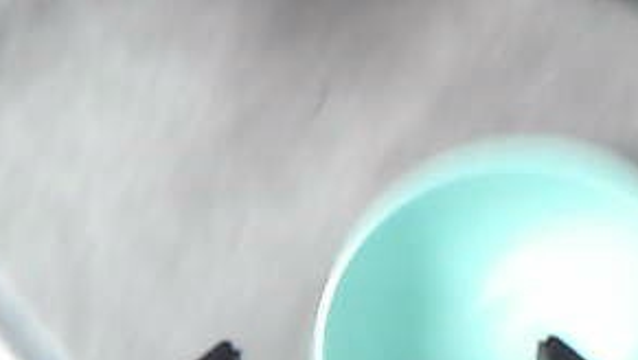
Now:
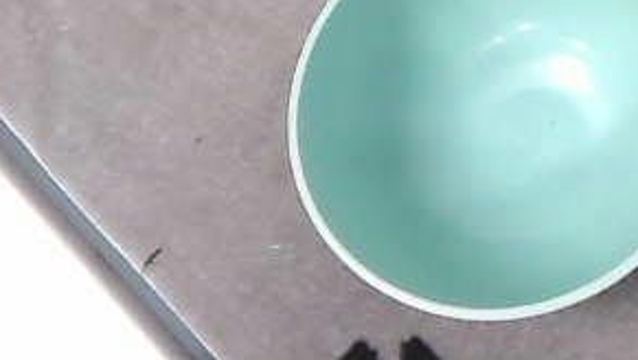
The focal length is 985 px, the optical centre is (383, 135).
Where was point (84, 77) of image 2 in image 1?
[114, 300]
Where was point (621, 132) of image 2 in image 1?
out of view
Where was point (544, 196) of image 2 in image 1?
out of view
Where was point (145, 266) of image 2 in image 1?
out of view
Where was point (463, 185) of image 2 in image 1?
out of view
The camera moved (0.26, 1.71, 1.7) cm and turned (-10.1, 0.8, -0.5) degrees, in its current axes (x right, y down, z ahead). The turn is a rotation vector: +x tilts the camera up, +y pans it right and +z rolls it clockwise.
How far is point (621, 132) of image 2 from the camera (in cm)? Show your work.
Match in image 1: out of view, so can't triangulate
Depth by eye ≈ 30.5 cm
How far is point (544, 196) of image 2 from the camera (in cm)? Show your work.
Match in image 1: out of view, so can't triangulate
Depth by eye ≈ 31.0 cm
